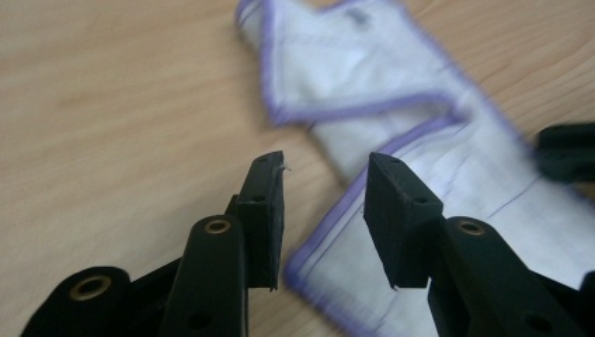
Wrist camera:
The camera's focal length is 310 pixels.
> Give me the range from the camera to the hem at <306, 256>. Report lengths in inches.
5.8
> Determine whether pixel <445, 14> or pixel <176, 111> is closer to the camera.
pixel <176, 111>
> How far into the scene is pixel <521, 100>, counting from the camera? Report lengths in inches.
9.0
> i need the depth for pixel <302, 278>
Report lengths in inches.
5.6
